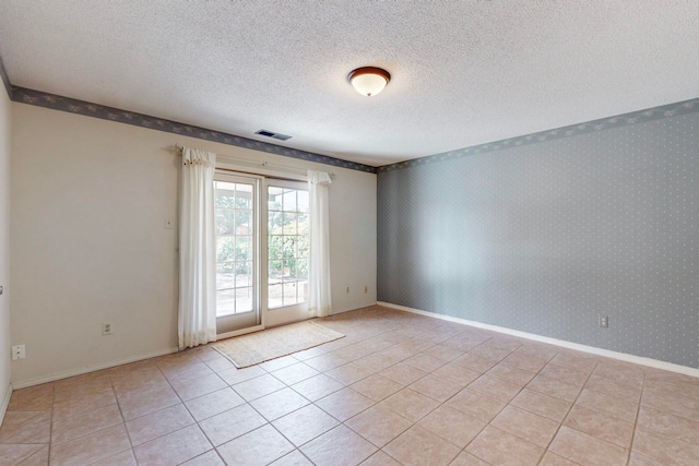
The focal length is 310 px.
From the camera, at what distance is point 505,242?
4191 mm

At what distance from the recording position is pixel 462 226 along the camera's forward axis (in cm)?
461

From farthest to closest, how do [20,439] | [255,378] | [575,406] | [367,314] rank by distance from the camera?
[367,314] → [255,378] → [575,406] → [20,439]

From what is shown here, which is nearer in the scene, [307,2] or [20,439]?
[307,2]

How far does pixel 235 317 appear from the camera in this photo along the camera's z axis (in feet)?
13.4

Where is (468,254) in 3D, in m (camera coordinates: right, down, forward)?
(1.74, 0.32, 4.56)

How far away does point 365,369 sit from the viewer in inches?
121

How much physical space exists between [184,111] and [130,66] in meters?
0.86

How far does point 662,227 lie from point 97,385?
551cm

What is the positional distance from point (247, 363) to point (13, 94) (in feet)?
10.3

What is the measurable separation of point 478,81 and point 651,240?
246cm

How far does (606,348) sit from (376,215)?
3719mm

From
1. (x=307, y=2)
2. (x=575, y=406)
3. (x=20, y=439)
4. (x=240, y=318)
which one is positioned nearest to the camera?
(x=307, y=2)

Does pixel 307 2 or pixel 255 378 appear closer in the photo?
pixel 307 2

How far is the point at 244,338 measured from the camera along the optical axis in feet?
12.9

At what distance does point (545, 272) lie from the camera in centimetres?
383

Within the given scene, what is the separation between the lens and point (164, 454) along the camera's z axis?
1.89 metres

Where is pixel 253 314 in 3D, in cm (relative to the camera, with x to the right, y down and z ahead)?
(-132, 113, 429)

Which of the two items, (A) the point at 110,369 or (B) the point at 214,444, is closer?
(B) the point at 214,444

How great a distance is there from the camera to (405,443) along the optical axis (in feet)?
6.51

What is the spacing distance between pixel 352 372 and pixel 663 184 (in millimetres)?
3595

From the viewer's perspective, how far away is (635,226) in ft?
10.6

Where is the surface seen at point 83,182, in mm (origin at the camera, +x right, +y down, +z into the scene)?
(-2523, -477, 2945)
